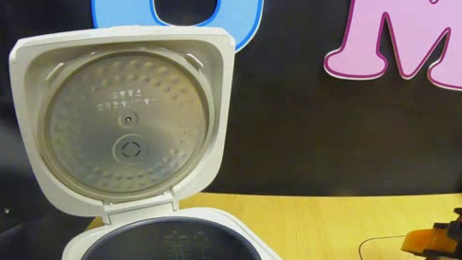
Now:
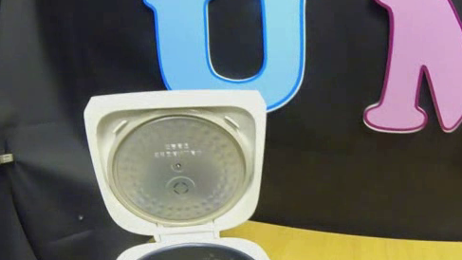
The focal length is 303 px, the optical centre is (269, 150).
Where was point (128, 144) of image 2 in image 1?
[65, 96]
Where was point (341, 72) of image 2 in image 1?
[301, 18]
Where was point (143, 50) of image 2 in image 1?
[75, 5]
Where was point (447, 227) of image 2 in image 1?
[403, 180]
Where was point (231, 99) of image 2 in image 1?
[192, 33]
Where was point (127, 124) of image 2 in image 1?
[64, 68]
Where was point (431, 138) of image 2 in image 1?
[390, 85]
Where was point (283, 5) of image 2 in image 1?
out of view
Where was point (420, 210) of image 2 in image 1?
[377, 164]
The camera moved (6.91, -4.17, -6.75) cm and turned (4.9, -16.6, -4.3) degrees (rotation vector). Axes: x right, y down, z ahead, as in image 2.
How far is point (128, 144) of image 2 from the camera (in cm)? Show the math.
Match in image 1: (65, 96)
Lens distortion: too large to triangulate
Estimated depth ≈ 36.7 cm
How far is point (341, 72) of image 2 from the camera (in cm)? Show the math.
Match in image 1: (301, 18)
Lens distortion: too large to triangulate
Estimated depth ≈ 48.9 cm
